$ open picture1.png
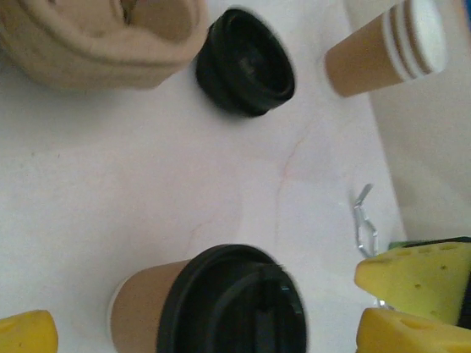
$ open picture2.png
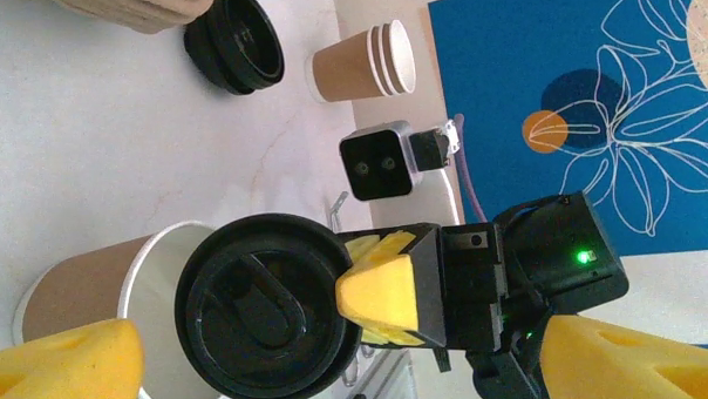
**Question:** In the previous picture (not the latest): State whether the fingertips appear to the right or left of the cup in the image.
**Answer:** left

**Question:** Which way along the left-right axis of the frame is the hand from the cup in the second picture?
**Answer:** right

